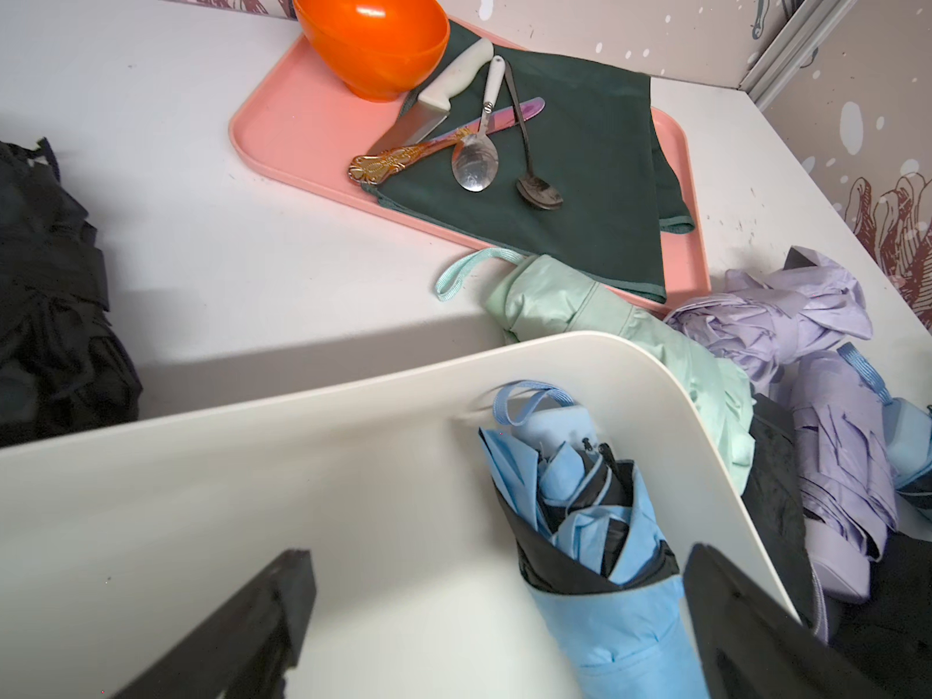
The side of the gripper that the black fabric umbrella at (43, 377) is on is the left.
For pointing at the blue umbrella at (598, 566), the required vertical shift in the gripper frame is down.
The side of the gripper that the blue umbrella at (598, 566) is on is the right.
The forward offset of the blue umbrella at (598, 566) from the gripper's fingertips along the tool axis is 0.039 m.
